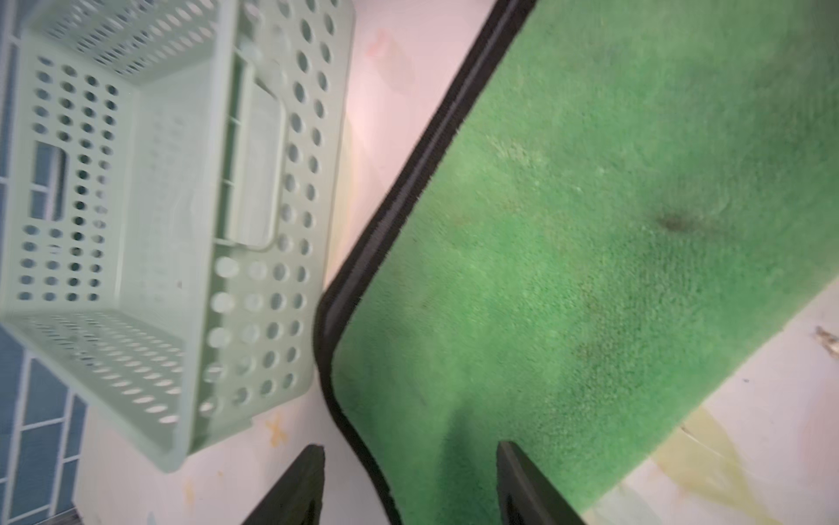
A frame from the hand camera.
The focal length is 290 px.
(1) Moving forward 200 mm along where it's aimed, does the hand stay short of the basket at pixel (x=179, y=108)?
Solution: Yep
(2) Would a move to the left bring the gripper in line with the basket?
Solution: Yep
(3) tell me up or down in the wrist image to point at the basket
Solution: Up
